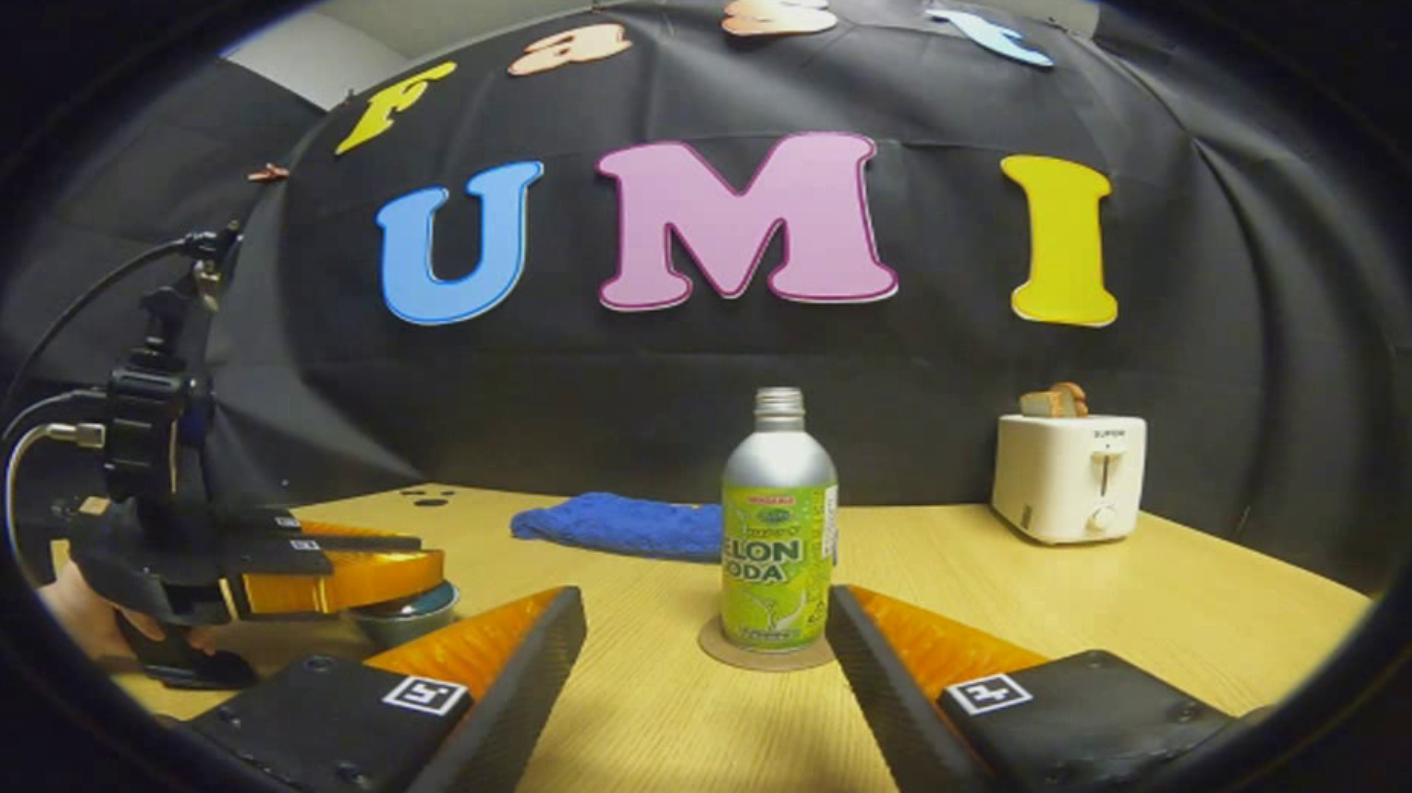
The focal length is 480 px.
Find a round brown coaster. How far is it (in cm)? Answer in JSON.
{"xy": [768, 662], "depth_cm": 24.5}
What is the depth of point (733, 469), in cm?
25.1
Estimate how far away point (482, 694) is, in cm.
8.1
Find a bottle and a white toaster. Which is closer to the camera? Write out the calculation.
Bottle: at (782, 480), depth ≈ 23.9 cm
White toaster: at (1065, 457), depth ≈ 37.0 cm
Depths: 23.9 < 37.0
Closer to the camera: bottle
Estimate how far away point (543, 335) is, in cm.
62.3
